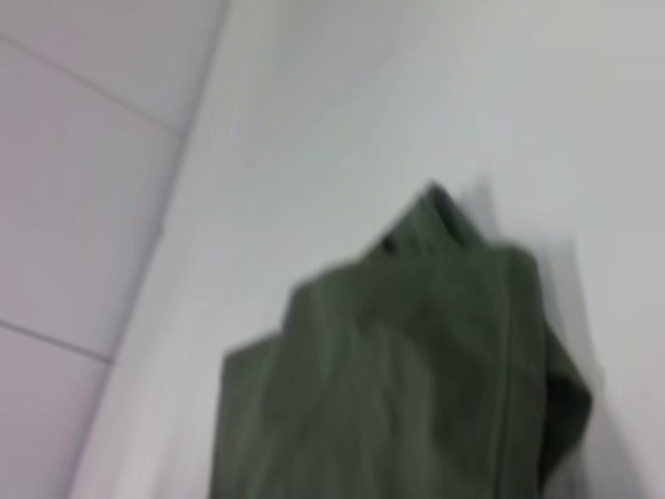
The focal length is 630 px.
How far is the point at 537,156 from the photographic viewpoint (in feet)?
1.10

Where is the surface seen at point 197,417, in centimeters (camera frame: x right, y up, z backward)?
(-13.2, -15.3, -59.3)

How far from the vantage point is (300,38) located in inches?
31.00

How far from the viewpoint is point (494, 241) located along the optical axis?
0.34 metres

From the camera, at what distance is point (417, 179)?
428mm

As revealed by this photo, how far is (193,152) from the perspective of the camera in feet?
3.47

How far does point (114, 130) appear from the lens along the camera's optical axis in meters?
1.02

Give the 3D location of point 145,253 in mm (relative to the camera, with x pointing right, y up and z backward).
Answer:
(-306, 1, -1005)

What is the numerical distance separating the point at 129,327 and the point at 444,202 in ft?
2.27

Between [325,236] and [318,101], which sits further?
[318,101]

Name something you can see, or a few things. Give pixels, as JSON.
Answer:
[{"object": "shirt", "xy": [404, 374]}]

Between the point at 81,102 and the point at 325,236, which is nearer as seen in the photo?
the point at 325,236

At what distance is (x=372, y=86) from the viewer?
0.55m

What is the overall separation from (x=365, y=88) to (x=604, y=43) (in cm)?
26.3

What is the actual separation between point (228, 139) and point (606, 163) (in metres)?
0.67

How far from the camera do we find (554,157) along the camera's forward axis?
1.062ft

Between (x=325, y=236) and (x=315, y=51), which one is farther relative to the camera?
(x=315, y=51)

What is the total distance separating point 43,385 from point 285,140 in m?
0.51
